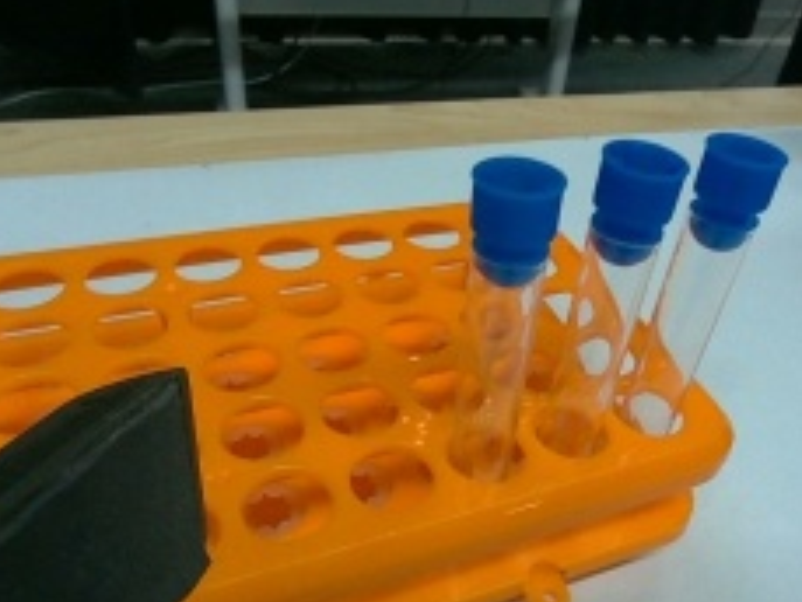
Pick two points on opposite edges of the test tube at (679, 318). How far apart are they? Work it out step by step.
Physical size ~ 7.2 cm
Endpoints: (637, 425), (752, 139)
Size in pixels = sqrt((752 - 637)**2 + (425 - 139)**2) = 308 px
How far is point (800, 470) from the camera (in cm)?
25.1
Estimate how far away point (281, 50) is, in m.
1.97
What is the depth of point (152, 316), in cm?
19.5
